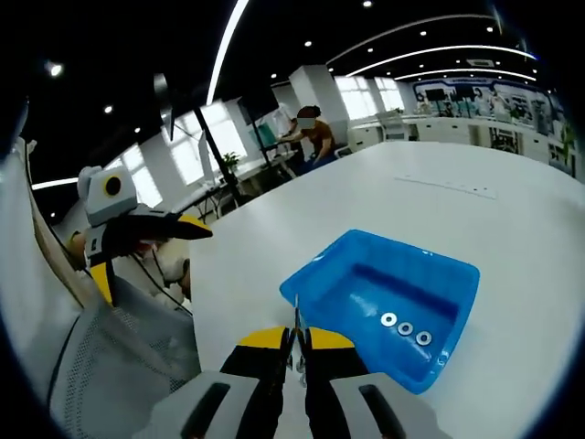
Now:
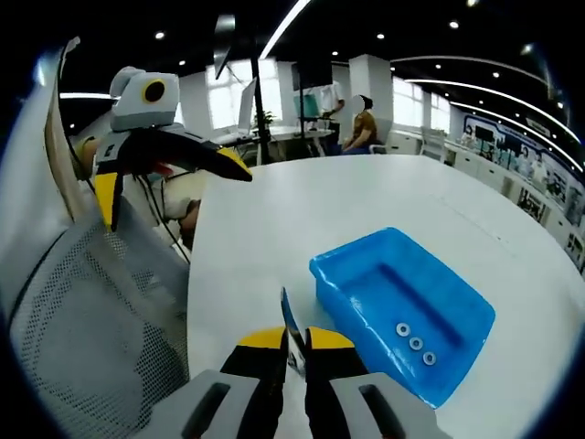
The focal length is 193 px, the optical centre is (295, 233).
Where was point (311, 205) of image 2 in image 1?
[284, 232]
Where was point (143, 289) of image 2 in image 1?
[158, 348]
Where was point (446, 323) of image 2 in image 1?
[434, 297]
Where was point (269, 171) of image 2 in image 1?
[243, 212]
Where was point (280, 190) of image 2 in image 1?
[255, 228]
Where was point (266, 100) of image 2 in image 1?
[225, 143]
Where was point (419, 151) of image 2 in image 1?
[382, 137]
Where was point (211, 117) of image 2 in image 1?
[181, 174]
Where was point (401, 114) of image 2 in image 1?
[355, 109]
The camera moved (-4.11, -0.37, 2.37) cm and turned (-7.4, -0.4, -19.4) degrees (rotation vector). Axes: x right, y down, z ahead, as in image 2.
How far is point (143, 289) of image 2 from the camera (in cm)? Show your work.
Same point in image 1: (158, 348)
Lens distortion: too large to triangulate
Estimated depth ≈ 16.4 cm
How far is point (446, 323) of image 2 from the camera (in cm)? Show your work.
Same point in image 1: (434, 297)
Lens distortion: too large to triangulate
Estimated depth ≈ 14.2 cm
